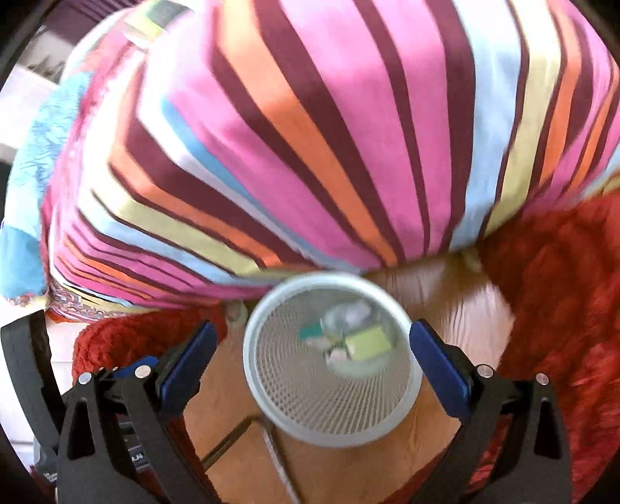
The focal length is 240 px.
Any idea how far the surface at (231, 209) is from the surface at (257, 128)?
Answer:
66 millimeters.
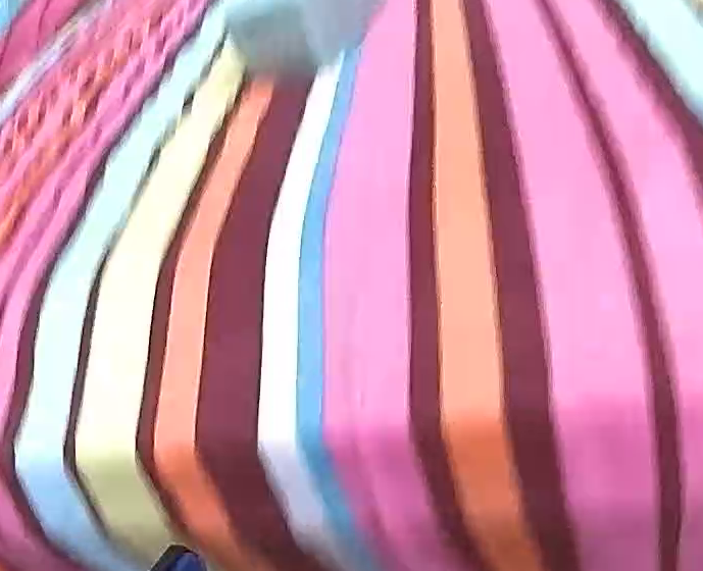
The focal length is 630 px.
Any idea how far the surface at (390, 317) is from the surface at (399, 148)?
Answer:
79 millimeters.
